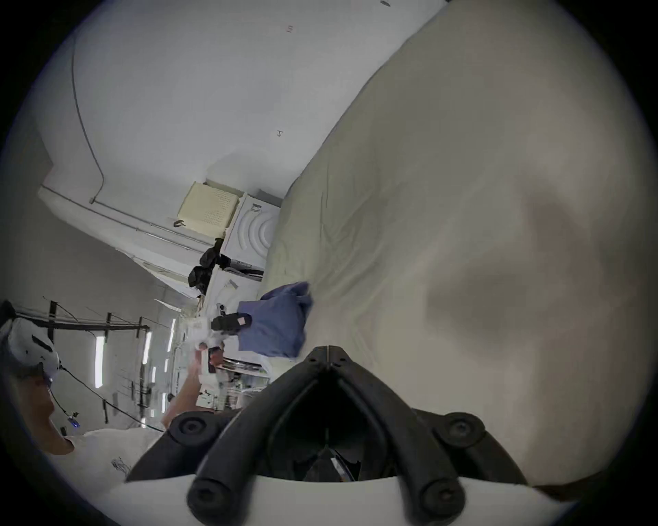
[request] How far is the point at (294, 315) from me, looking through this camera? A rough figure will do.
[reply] 0.40 metres
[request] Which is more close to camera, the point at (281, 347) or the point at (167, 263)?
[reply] the point at (281, 347)
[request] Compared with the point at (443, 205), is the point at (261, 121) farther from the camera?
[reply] yes
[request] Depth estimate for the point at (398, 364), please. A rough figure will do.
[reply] 0.18 metres
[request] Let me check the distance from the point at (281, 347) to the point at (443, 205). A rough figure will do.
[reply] 0.40 metres
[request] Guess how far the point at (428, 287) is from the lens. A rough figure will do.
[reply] 0.17 metres
